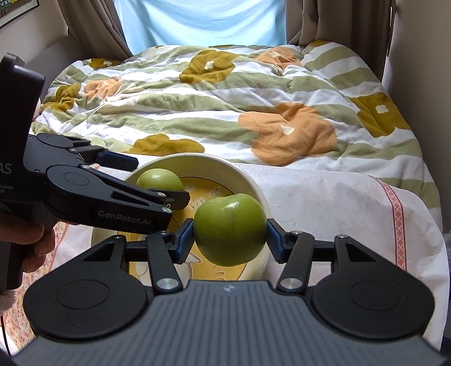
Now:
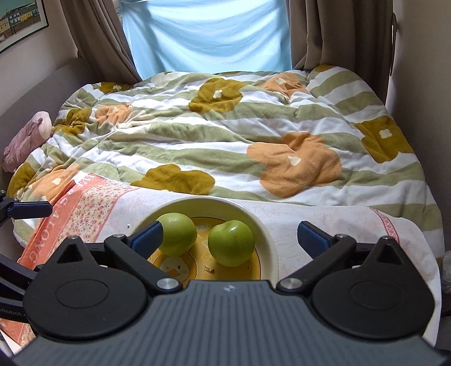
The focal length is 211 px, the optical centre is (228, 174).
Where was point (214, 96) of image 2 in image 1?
[206, 67]
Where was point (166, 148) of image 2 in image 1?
[155, 119]
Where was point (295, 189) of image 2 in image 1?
[288, 159]
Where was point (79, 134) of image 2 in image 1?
[68, 110]
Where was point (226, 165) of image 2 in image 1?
[216, 133]
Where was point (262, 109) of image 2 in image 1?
[255, 78]
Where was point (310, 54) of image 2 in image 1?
[305, 30]
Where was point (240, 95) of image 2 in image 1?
[232, 65]
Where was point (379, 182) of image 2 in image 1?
[375, 155]
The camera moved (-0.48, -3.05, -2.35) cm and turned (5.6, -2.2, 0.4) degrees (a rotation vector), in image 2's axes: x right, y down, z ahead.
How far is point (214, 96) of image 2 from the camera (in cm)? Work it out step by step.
Match in image 1: (206, 67)
Lens distortion: too large to triangulate
Depth ≈ 86.4 cm
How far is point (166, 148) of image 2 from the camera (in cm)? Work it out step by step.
Match in image 1: (155, 119)
Lens distortion: too large to triangulate
Depth ≈ 74.8 cm
